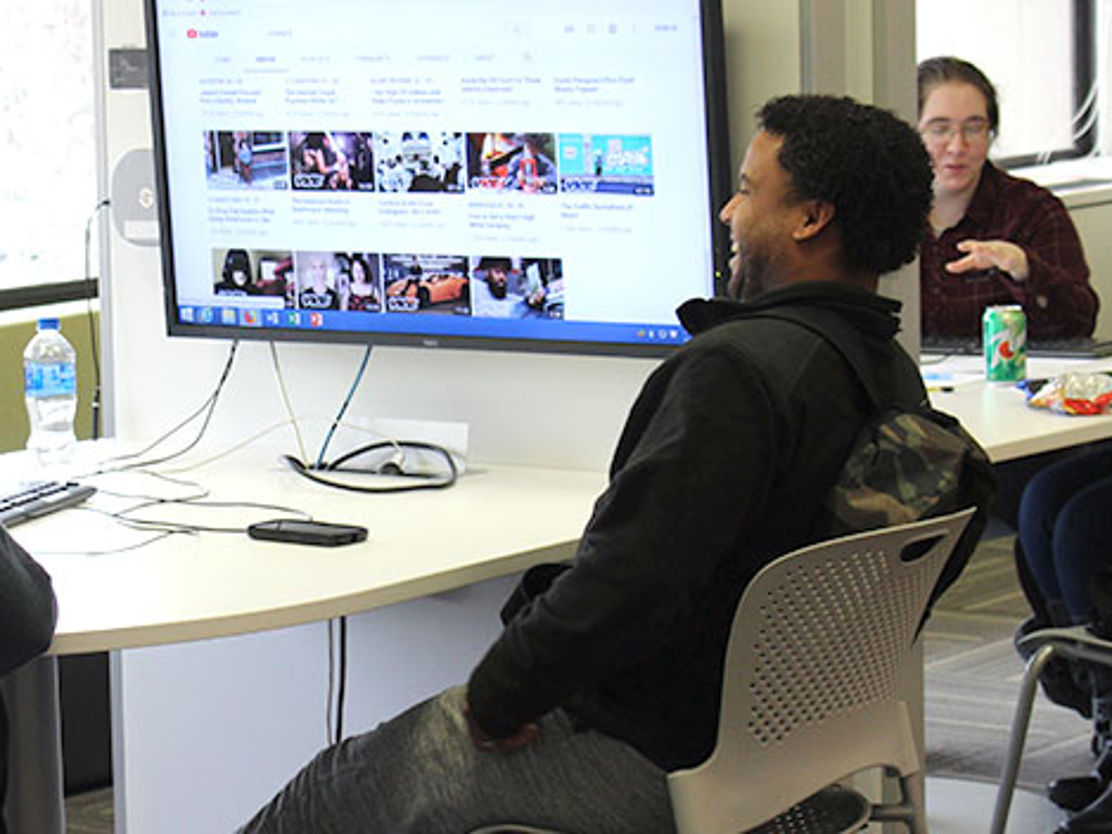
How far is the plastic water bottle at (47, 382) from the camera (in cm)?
333.8
